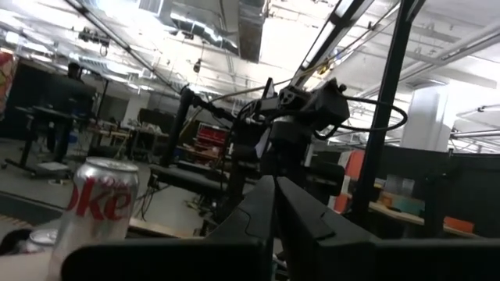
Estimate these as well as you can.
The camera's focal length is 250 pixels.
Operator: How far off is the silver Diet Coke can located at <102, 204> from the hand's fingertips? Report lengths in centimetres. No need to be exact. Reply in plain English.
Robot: Right now, the silver Diet Coke can located at <102, 204> is 22 centimetres from the gripper tips.
